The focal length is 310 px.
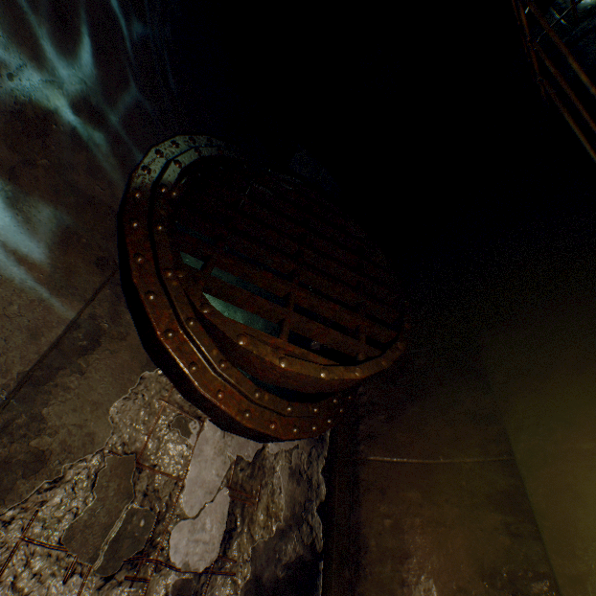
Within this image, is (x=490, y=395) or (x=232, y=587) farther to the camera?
(x=490, y=395)

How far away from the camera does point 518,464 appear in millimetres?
2639

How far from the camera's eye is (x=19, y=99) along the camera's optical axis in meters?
1.44

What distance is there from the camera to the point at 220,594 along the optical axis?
1.78 metres

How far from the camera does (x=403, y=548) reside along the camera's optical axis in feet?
8.30

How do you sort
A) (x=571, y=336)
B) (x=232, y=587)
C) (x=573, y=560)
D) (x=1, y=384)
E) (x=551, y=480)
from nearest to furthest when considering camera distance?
1. (x=1, y=384)
2. (x=232, y=587)
3. (x=573, y=560)
4. (x=551, y=480)
5. (x=571, y=336)

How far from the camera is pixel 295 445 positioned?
8.95 ft

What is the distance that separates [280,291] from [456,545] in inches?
97.3

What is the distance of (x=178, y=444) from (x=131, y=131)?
217cm

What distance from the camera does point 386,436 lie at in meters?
3.18

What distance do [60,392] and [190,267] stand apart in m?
1.07

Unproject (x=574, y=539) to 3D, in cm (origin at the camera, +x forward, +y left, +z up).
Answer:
(219, -196, -172)

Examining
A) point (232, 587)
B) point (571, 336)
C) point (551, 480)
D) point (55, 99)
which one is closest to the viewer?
point (55, 99)

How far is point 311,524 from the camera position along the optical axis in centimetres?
253

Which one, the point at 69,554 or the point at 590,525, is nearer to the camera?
the point at 69,554

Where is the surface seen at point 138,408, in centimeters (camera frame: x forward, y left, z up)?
(178, 94, -65)

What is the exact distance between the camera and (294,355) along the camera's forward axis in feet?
7.36

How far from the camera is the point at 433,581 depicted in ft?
7.71

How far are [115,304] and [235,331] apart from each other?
74cm

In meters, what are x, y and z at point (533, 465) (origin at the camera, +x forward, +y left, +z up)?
(2.58, -1.96, -1.40)

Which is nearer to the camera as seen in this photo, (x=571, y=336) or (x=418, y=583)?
(x=418, y=583)

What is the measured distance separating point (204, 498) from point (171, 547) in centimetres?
29

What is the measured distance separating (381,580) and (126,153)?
12.3 feet
